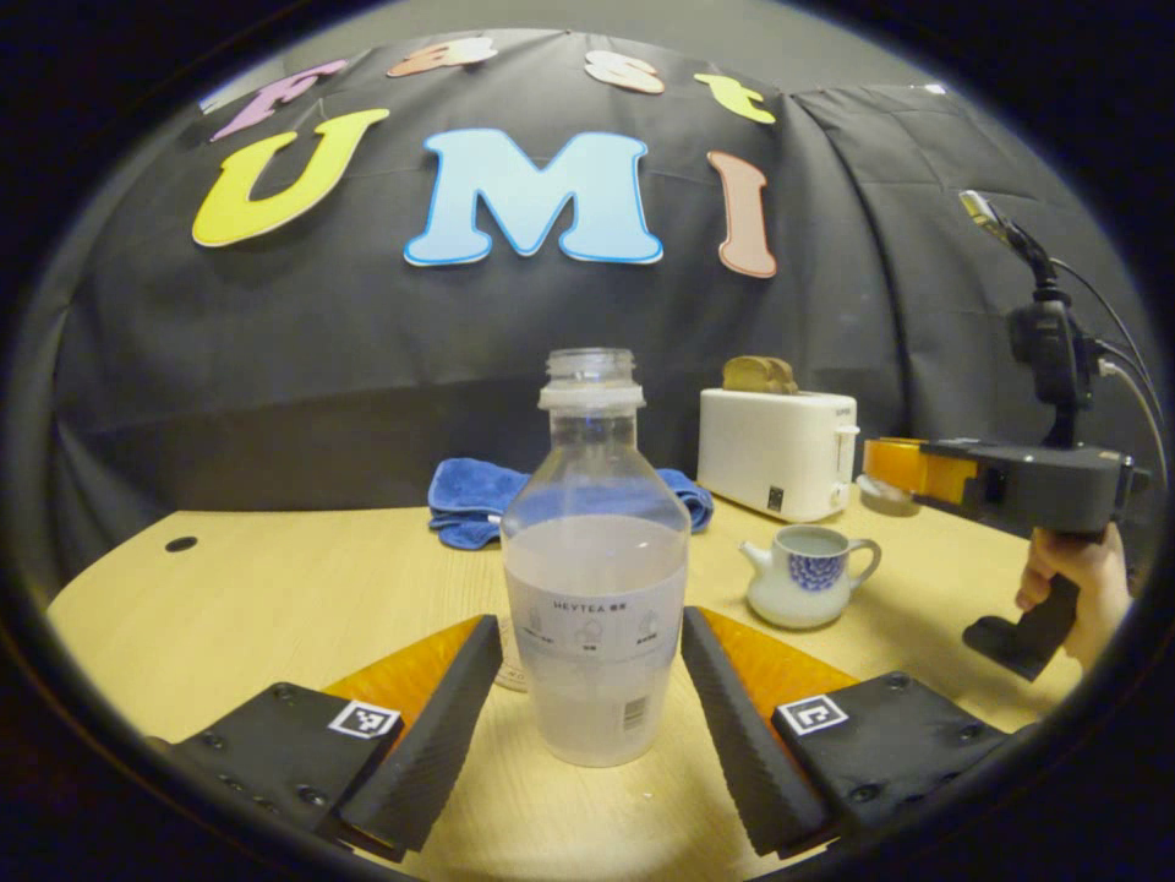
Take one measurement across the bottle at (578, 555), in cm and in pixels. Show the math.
True span ~ 5.7 cm
Endpoints: (502, 548), (686, 565)
Span in pixels = sqrt((686 - 502)**2 + (565 - 548)**2) = 185 px
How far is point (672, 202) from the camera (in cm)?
51.5
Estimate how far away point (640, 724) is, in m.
0.124
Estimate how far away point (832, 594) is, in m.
0.216
